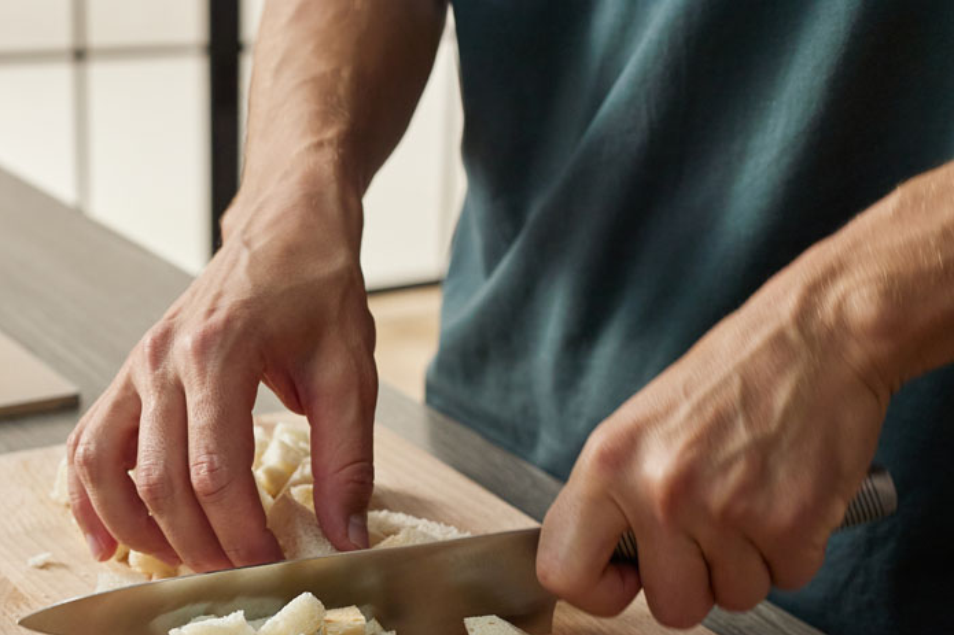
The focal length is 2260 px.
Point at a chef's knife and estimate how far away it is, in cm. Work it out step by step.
Location: (371, 584)
Edge pixels: (28, 626), (892, 509)
Size in the image = sqrt((892 - 28)**2 + (626 - 509)**2) = 872 px
Real size ~ 33.8 cm
Distance = focal length * real size / size in the image = 2260 * 33.8 / 872 = 87.6 cm
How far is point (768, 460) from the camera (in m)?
0.800
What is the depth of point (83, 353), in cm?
118.6
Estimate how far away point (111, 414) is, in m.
0.918
